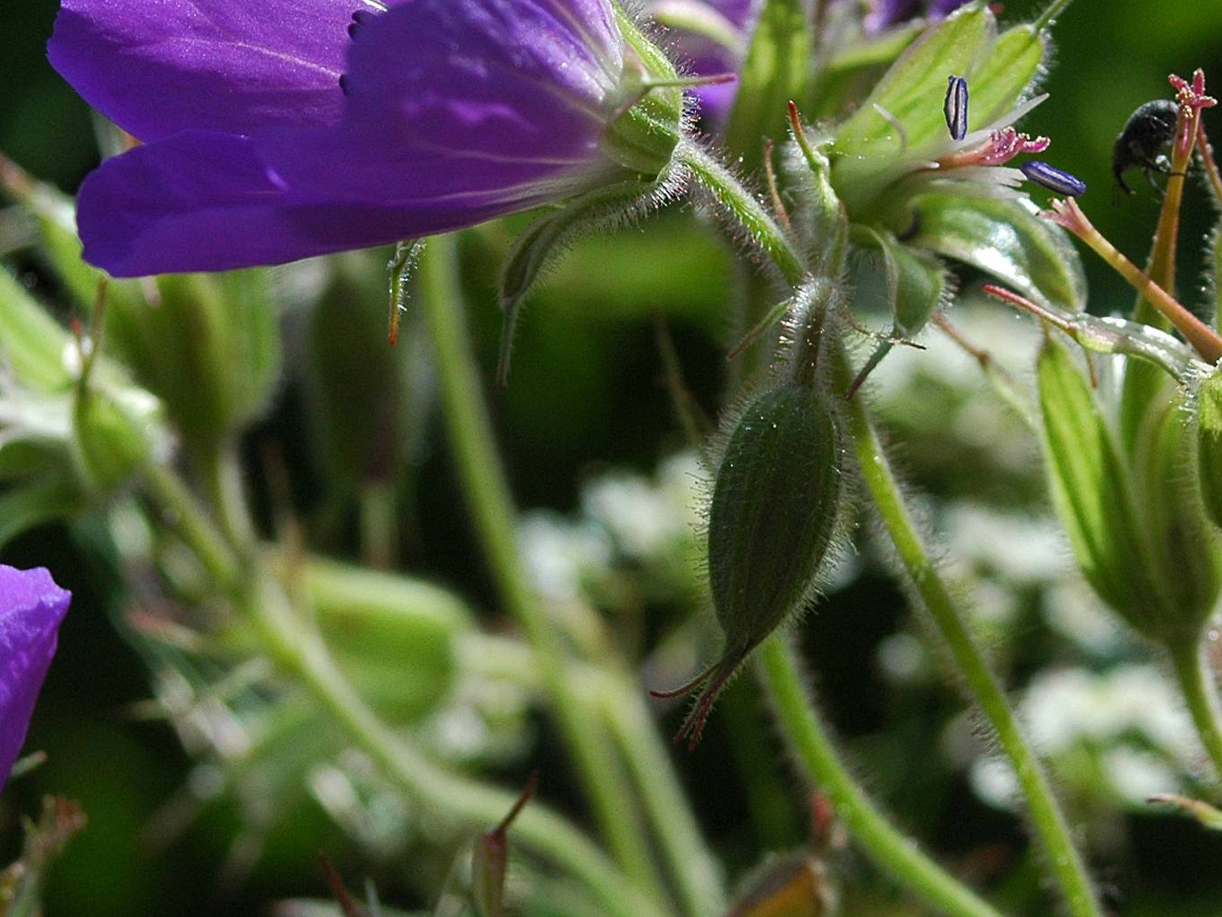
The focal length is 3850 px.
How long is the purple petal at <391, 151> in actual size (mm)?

Roughly 18 millimetres

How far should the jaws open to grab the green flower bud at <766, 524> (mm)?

Roughly 4 millimetres

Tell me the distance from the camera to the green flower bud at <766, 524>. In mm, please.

Roughly 128 millimetres

